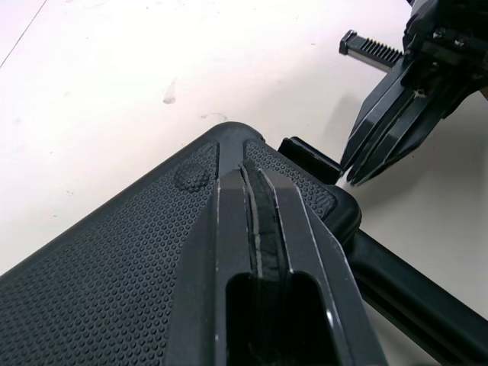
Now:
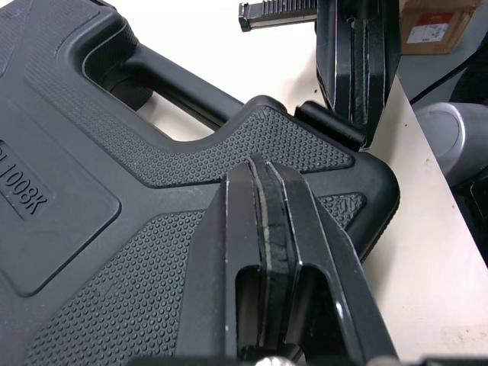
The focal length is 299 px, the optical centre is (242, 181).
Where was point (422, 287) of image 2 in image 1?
out of view
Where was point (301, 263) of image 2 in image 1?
on the gripper
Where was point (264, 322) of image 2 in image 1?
on the gripper
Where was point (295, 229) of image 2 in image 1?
on the gripper
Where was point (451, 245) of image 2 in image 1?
out of view
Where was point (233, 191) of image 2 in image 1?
on the gripper
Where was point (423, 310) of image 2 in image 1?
out of view
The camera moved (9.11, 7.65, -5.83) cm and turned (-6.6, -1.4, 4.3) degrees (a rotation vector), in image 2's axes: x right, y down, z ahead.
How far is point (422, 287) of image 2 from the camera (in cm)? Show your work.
Same point in image 1: out of view, so can't triangulate
Depth by eye ≈ 14.1 cm
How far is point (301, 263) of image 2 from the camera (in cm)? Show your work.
Same point in image 1: it moves with the camera, so can't triangulate
Depth by eye ≈ 5.6 cm
